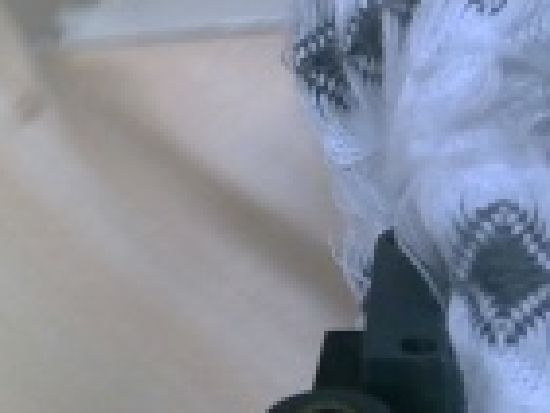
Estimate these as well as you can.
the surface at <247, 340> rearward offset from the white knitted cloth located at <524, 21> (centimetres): 7.2
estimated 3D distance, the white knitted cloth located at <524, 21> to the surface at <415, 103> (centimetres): 1.3
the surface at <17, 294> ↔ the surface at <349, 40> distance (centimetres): 9.4
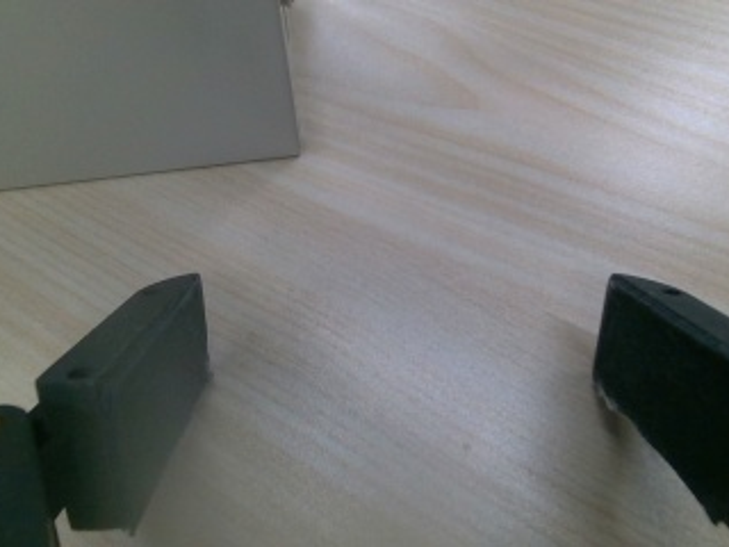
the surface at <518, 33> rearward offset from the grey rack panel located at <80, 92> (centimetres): 4.5
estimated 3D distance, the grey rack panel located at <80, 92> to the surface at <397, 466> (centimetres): 11.1
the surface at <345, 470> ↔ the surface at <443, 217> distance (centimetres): 6.5
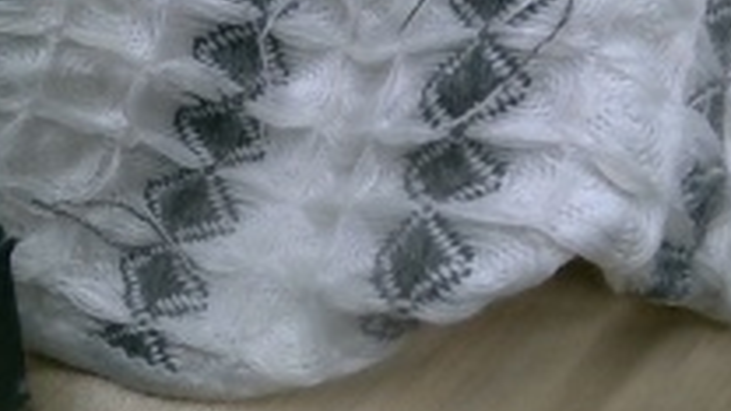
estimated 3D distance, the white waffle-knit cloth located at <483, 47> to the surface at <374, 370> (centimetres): 4.5
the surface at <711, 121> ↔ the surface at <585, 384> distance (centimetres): 3.8
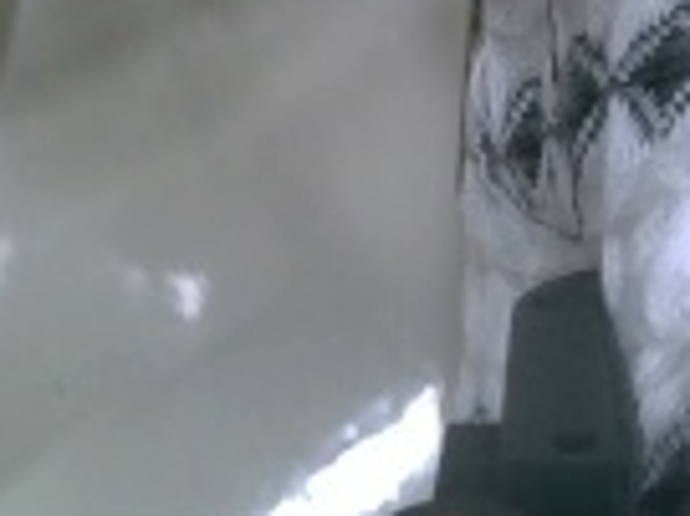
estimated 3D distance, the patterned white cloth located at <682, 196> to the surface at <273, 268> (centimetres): 9.4
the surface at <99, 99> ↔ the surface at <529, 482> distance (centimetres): 12.9
